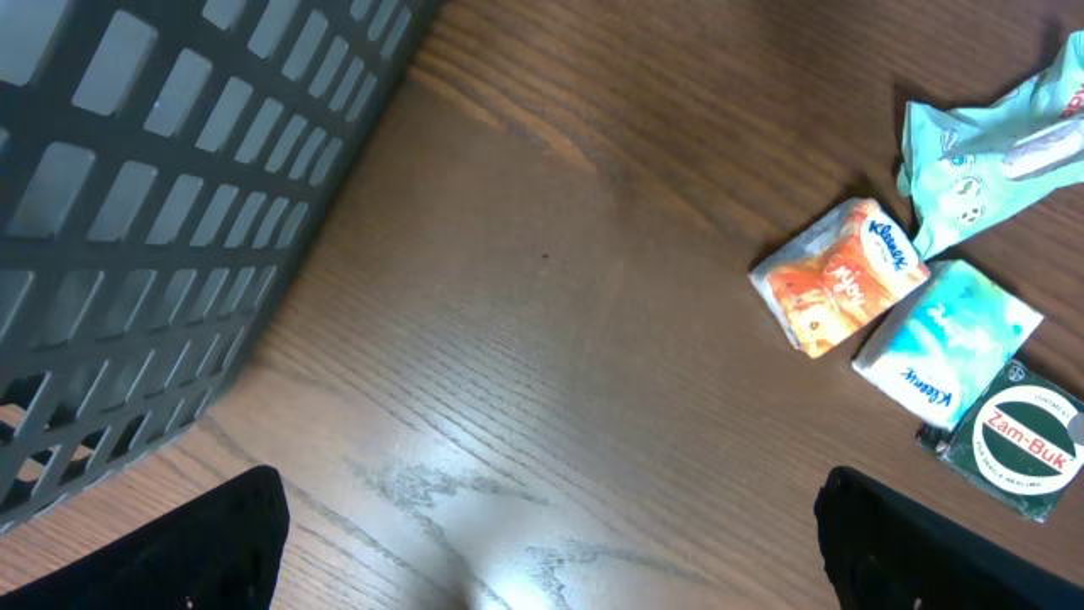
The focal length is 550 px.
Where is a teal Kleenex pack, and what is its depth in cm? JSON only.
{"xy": [951, 336], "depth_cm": 27.2}
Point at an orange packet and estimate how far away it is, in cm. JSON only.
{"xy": [844, 270], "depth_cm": 27.2}
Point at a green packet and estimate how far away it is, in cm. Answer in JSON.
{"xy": [1013, 451], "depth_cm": 27.7}
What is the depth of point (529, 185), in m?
0.314
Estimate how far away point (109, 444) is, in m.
0.219
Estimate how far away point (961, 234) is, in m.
0.278
